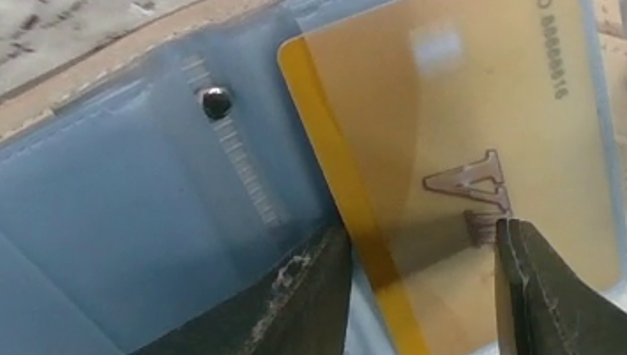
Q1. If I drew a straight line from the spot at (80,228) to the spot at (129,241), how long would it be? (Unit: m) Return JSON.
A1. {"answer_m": 0.008}

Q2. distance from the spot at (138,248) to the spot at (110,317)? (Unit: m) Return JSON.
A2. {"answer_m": 0.013}

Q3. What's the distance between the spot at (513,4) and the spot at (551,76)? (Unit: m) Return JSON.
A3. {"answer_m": 0.018}

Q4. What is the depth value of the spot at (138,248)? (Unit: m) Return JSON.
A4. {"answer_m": 0.135}

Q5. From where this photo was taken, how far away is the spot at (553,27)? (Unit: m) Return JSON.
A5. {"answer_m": 0.144}

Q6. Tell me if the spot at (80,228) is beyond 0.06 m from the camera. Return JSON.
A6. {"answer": true}

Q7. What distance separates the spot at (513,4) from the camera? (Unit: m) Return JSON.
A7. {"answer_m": 0.140}

